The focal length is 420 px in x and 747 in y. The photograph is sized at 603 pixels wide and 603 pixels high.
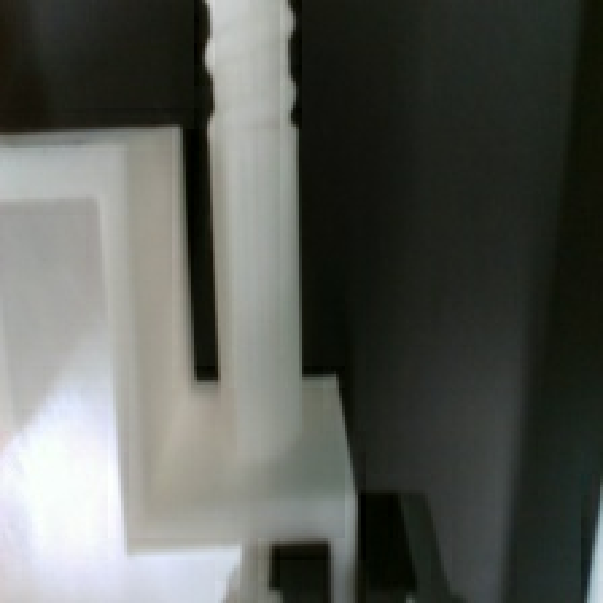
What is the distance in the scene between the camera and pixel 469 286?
10.0cm

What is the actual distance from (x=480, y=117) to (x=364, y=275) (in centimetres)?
3.2

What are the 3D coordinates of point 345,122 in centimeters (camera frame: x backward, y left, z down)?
(-9.4, -0.9, -2.2)

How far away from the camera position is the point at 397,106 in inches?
3.67

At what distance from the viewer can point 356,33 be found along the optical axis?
0.297 feet

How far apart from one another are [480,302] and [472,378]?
0.035ft

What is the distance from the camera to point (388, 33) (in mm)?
91

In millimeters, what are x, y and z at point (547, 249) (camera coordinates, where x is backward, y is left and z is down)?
(-99, -56, -6)

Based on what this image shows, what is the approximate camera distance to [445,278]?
100mm

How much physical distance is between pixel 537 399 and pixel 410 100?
0.052m

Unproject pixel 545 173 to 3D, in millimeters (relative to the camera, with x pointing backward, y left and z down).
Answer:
(-96, -54, -16)

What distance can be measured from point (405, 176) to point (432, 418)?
0.113 feet

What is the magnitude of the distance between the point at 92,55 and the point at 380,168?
6.2 cm

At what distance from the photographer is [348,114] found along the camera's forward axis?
9.3cm

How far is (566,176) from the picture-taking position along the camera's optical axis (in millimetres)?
96

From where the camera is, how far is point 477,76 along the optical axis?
92 millimetres

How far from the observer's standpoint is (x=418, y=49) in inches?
3.59
